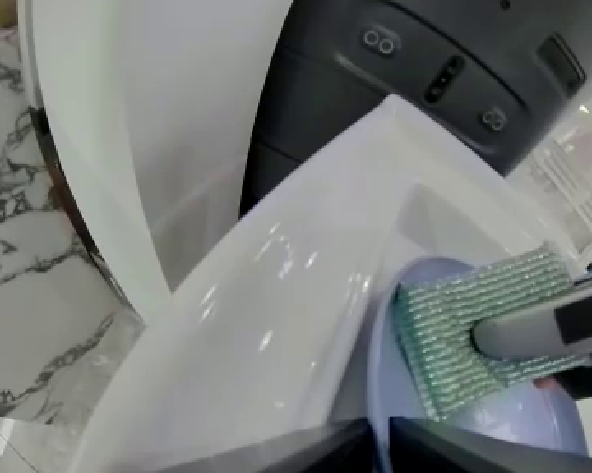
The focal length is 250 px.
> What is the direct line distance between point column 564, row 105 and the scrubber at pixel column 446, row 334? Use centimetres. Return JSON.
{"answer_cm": 52.6}
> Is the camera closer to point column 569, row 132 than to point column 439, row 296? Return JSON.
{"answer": false}
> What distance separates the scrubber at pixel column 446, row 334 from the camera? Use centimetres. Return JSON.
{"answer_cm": 11.3}
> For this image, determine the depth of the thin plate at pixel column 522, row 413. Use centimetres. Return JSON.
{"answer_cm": 11.2}
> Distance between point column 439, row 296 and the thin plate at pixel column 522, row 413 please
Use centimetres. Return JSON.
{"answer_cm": 14.8}
